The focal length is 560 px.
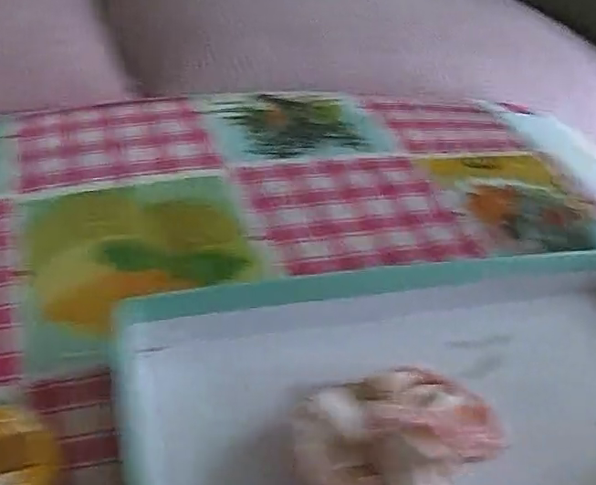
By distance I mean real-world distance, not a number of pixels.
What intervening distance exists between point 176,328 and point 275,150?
0.166m

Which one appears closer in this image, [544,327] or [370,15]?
[544,327]

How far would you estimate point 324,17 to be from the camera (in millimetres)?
571

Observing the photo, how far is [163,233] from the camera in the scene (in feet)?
0.893

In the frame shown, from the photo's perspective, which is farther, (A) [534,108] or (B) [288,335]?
(A) [534,108]

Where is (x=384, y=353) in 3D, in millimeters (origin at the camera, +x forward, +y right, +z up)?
(228, 37, -45)

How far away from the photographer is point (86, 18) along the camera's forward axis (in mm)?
564

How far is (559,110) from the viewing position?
57.8 cm

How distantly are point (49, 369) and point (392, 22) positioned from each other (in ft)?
1.775

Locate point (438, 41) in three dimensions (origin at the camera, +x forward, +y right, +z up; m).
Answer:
(0.584, 0.160, 0.225)

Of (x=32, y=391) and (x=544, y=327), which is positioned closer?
(x=32, y=391)

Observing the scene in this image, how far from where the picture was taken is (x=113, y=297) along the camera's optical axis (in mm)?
236

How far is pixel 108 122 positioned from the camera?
0.340 metres

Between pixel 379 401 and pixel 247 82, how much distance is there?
12.81 inches

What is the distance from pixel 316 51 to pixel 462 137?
0.170 meters

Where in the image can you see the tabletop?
[114, 229]

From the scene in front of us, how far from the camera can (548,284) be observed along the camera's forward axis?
26.8cm

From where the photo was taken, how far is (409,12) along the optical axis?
2.102 ft
